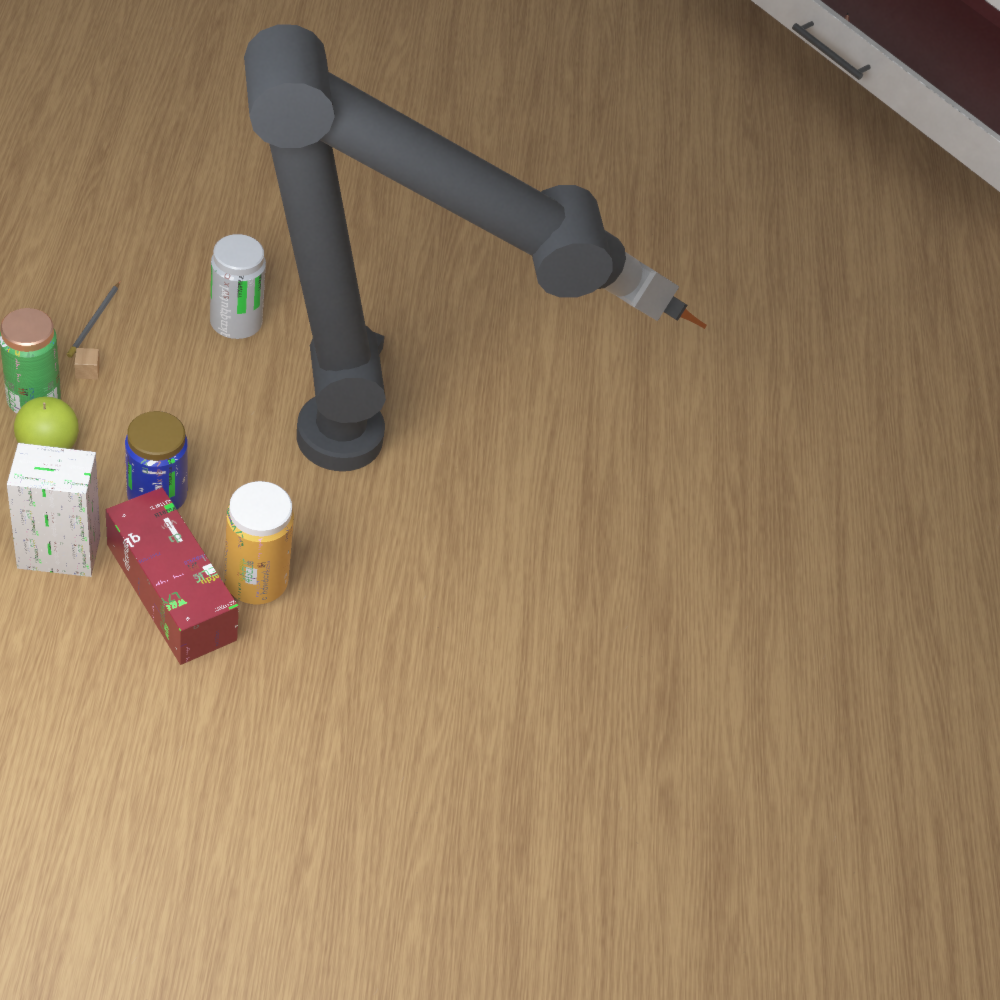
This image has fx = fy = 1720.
Q1. Is it more than 4m from the camera to the box at (x=54, y=509)? (yes/no)
A1. No.

Q2. Report the depth value at the point at (x=292, y=166). Answer in meters. A rough figure will do.
A2. 1.8m.

Q3. Is the point at (x=328, y=73) more than 4.2m from where the picture was taken? (yes/no)
A3. No.

Q4. how far away is the jar at (x=29, y=357) from the camera in this shot
Answer in meters. A rough figure will do.
A4. 2.1m.

Q5. how far is the point at (x=780, y=991) from the jar at (x=29, y=357) in real life
Answer in meters. A rough figure will do.
A5. 1.1m.

Q6. From where this photo was taken, how far away is the pencil at (x=92, y=321), in meters? A rough figure will do.
A6. 2.3m.

